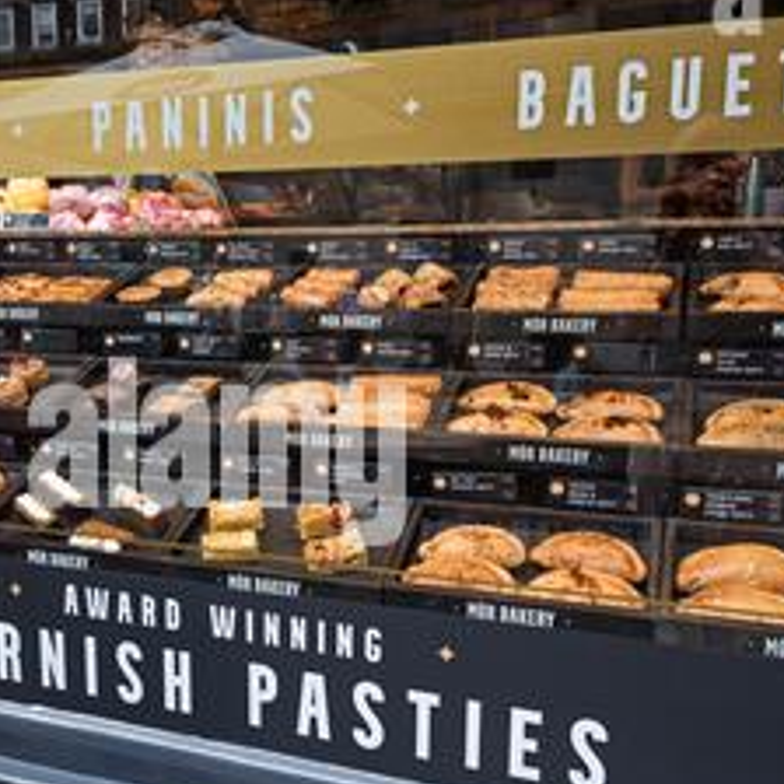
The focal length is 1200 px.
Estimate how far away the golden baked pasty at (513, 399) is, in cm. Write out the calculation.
Endpoints: (460, 396), (558, 400)
Physical size ≈ 22.7 cm
Apparent size = √((558 - 460)² + (400 - 396)²) = 98 px
Depth = focal length × physical size / apparent size = 1200 × 22.7 / 98 = 278.0 cm
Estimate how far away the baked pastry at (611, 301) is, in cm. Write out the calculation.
Endpoints: (557, 302), (664, 301)
Physical size ≈ 24.8 cm
Apparent size = √((664 - 557)² + (302 - 301)²) = 107 px
Depth = focal length × physical size / apparent size = 1200 × 24.8 / 107 = 278.1 cm
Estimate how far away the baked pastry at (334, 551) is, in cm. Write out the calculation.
Endpoints: (302, 559), (365, 542)
Physical size ≈ 14.7 cm
Apparent size = √((365 - 302)² + (559 - 542)²) = 65 px
Depth = focal length × physical size / apparent size = 1200 × 14.7 / 65 = 271.4 cm
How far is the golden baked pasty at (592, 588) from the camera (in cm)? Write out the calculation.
Endpoints: (524, 586), (644, 600)
Physical size ≈ 24.7 cm
Apparent size = √((644 - 524)² + (600 - 586)²) = 121 px
Depth = focal length × physical size / apparent size = 1200 × 24.7 / 121 = 245.0 cm
